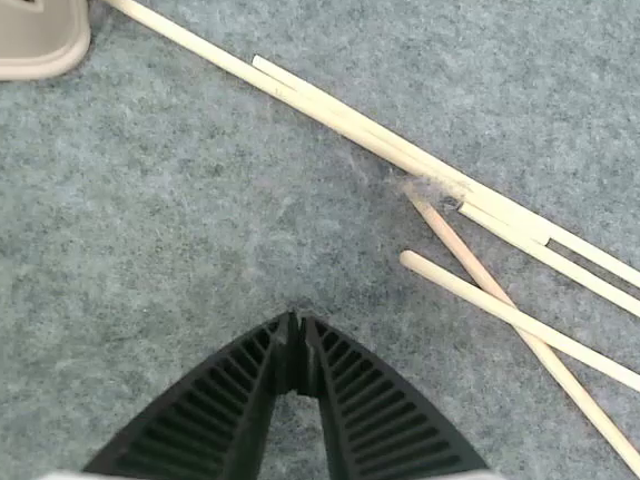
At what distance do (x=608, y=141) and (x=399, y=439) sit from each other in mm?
202

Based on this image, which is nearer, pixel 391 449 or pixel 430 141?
pixel 391 449

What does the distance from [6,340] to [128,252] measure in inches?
1.62

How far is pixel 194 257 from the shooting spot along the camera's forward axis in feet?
0.547

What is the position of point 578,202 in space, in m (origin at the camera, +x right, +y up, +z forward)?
(0.111, 0.016, 0.214)

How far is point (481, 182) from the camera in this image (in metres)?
0.204

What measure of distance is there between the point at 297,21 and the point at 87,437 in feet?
0.550

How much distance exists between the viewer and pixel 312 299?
0.171 m

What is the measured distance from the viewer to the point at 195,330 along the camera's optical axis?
0.522 ft

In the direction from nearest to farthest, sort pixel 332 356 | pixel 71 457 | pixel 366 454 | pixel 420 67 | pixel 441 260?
pixel 366 454 → pixel 332 356 → pixel 71 457 → pixel 441 260 → pixel 420 67

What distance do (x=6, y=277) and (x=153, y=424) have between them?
93mm

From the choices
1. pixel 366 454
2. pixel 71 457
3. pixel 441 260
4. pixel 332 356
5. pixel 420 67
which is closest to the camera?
pixel 366 454

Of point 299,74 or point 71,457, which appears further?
point 299,74

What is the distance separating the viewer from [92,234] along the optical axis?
0.162 metres

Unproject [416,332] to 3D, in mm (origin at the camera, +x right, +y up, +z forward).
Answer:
(34, -33, 177)

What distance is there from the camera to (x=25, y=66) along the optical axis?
0.170 meters

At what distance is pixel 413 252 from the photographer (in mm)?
183

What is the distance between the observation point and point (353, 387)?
0.336 feet

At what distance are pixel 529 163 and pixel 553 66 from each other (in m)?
0.058

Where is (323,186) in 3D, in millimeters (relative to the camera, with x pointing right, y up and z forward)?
(1, 20, 186)

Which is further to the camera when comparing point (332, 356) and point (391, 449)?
point (332, 356)

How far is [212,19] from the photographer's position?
0.197 m

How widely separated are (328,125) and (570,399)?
0.449 ft
